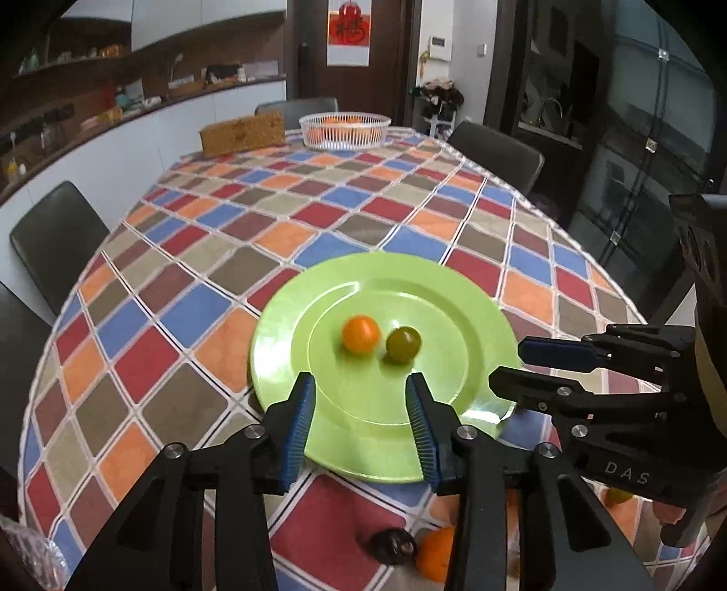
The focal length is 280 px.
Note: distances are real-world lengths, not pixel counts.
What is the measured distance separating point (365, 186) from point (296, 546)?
50.7 centimetres

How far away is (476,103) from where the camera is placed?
1.423 meters

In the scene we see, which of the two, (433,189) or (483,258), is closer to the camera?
(483,258)

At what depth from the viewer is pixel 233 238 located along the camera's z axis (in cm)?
34.6

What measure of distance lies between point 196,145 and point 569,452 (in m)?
2.047

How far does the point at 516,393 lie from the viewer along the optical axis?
0.125 metres

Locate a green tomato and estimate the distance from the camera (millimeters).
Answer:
(403, 343), 210 millimeters

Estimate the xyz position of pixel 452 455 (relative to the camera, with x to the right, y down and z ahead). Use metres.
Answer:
(0.027, 0.044, 0.072)

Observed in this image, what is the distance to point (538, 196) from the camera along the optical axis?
191.8cm

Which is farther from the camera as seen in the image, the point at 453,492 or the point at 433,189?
the point at 433,189

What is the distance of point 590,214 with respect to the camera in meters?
0.976

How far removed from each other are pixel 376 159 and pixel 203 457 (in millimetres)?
669

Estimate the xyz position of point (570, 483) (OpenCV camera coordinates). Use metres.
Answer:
(0.058, 0.048, 0.049)

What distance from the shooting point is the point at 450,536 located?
110 mm

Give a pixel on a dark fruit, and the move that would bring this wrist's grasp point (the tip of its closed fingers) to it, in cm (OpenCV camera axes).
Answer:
[393, 546], offset (1.8, 9.6, -1.9)

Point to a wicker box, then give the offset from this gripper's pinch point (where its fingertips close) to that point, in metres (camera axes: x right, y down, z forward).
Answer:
(241, 132), offset (-0.342, -0.541, 0.503)

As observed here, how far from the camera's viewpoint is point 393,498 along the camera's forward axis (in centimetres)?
15.2

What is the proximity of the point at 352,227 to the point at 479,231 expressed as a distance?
0.191m

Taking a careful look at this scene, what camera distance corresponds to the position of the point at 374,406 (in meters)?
0.194

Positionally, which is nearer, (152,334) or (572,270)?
(152,334)

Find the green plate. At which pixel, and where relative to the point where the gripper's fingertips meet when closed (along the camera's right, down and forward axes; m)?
(473, 318), offset (0.104, -0.026, 0.113)
